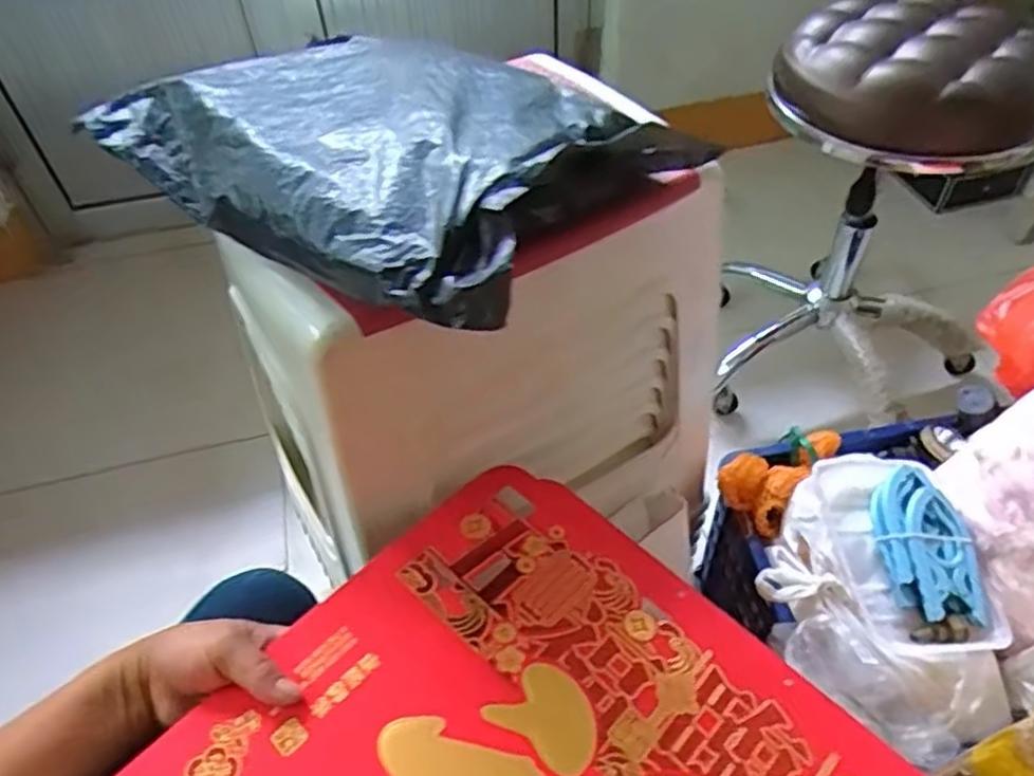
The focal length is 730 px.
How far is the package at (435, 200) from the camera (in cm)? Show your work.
Edges: (75, 119), (718, 155)
True size: about 43.5 cm
Size in the image = sqrt((718 - 75)^2 + (155 - 119)^2) = 644 px
Distance = focal length * true size / size in the image = 730 * 43.5 / 644 = 49.3 cm
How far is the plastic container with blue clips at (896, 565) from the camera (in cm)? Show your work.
Edges: (784, 600), (992, 601)
True size: about 20.0 cm
Size in the image = sqrt((992 - 784)^2 + (601 - 600)^2) = 208 px
Distance = focal length * true size / size in the image = 730 * 20.0 / 208 = 70.2 cm
